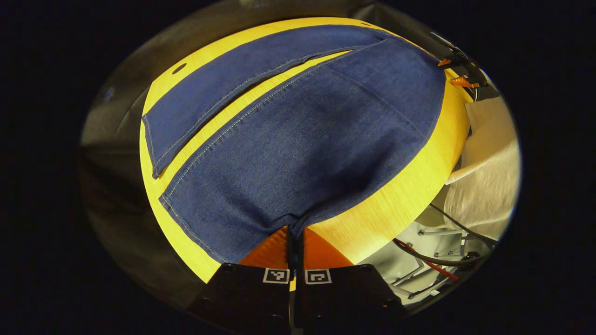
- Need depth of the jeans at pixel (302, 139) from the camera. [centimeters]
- approximately 14.0 cm
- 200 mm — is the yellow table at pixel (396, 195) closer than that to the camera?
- yes
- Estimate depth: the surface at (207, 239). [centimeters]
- approximately 13.0 cm
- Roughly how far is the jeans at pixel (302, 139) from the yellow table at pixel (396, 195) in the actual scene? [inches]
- approximately 4.5 in
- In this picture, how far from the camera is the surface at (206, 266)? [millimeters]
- approximately 130 mm
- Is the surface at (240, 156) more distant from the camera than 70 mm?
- yes
